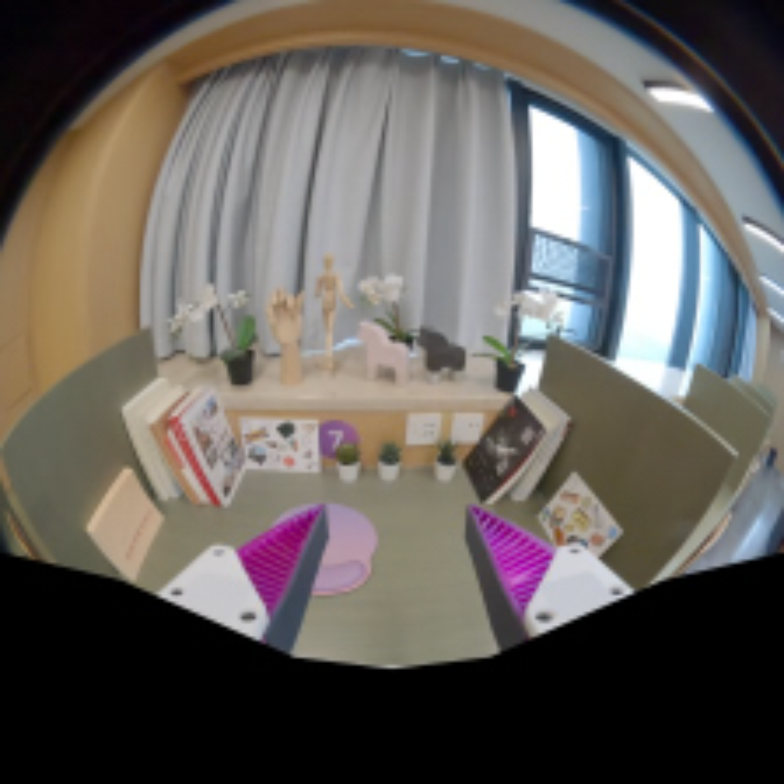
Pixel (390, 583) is 0 centimeters above the table.
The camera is 53 centimeters above the table.
